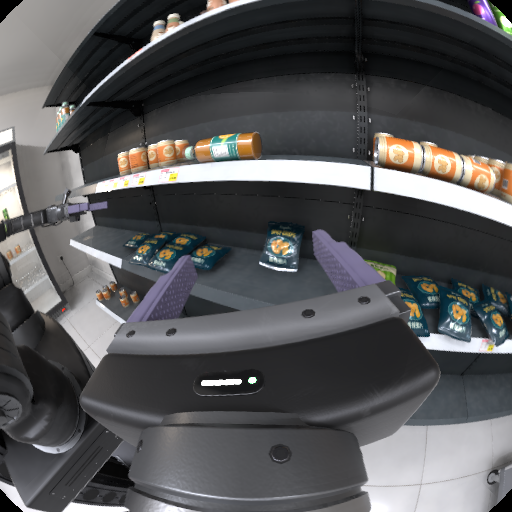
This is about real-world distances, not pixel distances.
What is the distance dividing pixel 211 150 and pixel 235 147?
6.1 cm

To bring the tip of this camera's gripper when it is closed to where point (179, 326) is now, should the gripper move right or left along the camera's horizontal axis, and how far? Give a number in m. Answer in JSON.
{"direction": "left", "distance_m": 0.026}

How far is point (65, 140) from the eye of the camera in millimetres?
851

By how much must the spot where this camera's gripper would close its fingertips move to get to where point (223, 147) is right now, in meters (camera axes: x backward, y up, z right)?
(-0.224, 0.236, -0.068)

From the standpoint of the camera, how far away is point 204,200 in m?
0.890

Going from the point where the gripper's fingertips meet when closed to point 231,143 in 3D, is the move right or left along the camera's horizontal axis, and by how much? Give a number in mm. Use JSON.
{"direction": "left", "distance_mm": 49}

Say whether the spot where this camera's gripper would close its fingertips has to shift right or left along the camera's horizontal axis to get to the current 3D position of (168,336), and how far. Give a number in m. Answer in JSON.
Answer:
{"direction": "left", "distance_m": 0.029}

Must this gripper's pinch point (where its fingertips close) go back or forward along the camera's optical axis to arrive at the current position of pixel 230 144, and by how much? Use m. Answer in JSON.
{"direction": "forward", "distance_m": 0.216}

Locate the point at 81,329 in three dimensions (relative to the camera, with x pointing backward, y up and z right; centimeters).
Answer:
(-136.9, -68.0, -161.5)

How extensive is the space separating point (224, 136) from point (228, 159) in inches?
2.17

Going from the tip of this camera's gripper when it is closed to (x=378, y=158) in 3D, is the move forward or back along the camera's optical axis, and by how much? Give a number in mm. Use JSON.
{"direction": "forward", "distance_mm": 126}

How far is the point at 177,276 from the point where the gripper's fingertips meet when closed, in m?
0.069

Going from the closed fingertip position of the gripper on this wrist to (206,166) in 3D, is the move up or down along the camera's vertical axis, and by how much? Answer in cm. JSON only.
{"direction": "up", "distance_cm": 21.1}

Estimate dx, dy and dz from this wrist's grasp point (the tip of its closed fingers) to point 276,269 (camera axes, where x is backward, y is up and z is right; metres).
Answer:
(-0.577, -0.050, 0.079)

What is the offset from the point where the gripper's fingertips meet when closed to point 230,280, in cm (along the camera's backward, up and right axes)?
(-53.2, -8.6, -8.5)

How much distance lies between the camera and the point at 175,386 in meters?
0.046

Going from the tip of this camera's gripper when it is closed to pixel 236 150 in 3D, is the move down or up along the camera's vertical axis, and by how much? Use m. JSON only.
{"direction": "up", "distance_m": 0.224}

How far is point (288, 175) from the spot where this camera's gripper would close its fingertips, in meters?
0.255

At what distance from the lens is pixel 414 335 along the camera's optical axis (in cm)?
4.4

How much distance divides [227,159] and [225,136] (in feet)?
0.178
